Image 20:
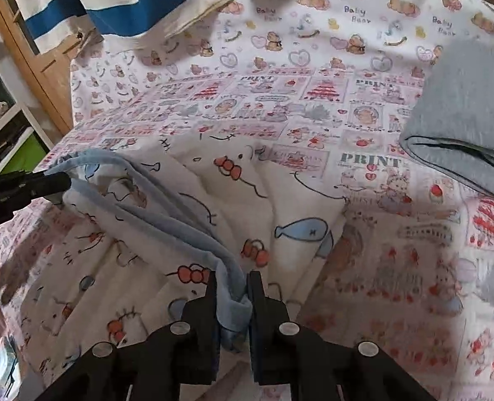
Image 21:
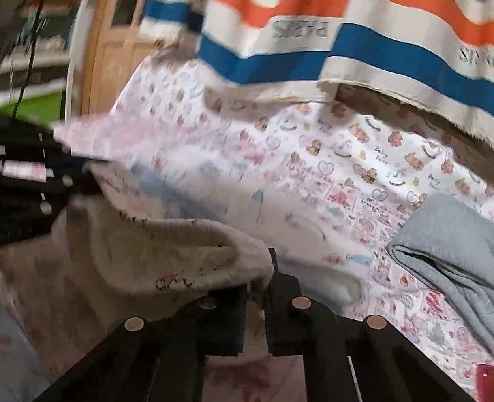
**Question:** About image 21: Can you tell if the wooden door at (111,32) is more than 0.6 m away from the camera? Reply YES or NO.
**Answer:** YES

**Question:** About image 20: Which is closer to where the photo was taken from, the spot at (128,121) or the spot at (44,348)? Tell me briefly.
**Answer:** Pretty sure it's the spot at (44,348).

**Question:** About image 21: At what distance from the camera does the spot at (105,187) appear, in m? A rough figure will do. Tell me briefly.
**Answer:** 0.14 m from the camera.

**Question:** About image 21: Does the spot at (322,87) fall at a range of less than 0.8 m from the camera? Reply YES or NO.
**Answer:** YES

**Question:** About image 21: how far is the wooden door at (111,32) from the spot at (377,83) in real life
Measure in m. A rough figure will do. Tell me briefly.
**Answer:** Around 1.28 m.

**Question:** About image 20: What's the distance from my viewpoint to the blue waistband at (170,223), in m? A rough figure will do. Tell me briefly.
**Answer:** The camera is 0.15 m from the blue waistband at (170,223).

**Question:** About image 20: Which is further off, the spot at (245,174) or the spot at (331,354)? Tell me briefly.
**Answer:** The spot at (245,174) is farther.

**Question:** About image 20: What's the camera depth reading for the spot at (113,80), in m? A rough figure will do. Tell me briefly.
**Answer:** About 0.54 m.

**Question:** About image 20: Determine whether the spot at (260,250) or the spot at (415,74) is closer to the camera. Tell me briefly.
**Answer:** The spot at (260,250) is the nearer one.

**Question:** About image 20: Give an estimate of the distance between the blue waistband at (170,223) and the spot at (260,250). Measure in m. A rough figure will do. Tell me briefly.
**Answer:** ~0.06 m

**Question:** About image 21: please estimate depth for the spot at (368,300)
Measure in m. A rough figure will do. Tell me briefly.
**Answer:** About 0.21 m.

